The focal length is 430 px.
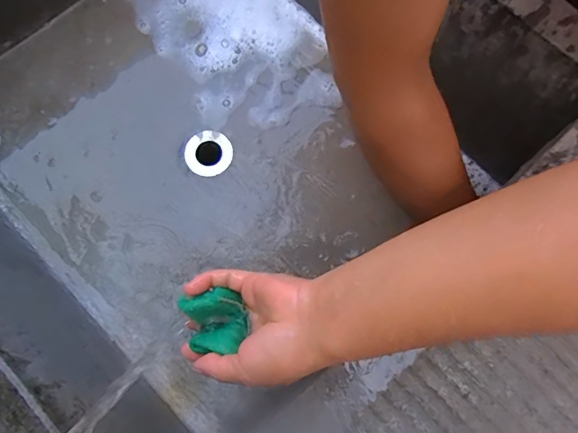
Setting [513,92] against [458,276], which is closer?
[458,276]

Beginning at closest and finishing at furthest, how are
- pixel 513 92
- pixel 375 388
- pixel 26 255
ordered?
pixel 375 388, pixel 513 92, pixel 26 255

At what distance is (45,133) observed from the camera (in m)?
0.530

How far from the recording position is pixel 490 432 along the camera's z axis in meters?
0.333

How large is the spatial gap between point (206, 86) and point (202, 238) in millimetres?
201

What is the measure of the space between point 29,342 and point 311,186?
0.333 metres

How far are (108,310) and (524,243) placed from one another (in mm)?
425

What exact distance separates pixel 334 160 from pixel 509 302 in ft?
1.096

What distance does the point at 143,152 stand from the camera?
536 millimetres

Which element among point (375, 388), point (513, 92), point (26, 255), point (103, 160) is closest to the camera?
point (375, 388)

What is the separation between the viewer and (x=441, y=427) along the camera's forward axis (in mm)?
332

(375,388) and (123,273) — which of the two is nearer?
(375,388)

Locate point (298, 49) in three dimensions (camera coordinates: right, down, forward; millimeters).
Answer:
(12, -220, 571)

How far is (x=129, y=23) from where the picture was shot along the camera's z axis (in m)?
0.568

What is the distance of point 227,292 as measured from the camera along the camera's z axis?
0.346m

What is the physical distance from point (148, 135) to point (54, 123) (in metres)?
0.119

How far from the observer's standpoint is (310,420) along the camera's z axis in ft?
1.100

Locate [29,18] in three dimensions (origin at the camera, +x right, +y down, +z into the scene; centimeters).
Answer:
(-33.4, -25.5, 54.3)

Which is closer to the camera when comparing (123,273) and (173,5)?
(123,273)

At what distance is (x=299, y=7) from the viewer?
57.9 cm

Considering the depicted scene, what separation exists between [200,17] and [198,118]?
14.4 centimetres

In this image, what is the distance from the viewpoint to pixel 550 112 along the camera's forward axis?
411 millimetres

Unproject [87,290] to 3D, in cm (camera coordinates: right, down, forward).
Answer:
(-23.1, 8.5, 48.7)
